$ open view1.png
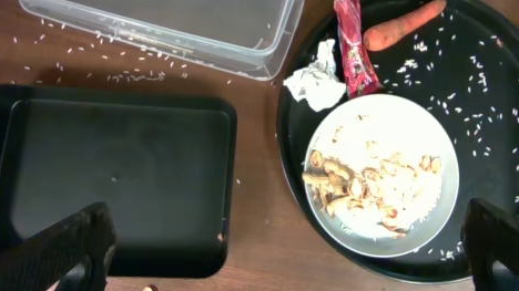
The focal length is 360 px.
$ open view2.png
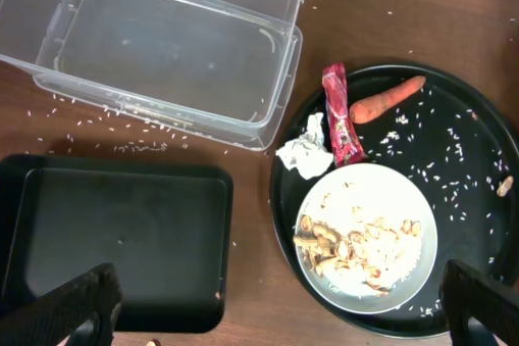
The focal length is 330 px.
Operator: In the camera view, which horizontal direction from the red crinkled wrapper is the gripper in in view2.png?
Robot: left
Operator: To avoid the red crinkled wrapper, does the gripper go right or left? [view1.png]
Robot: left
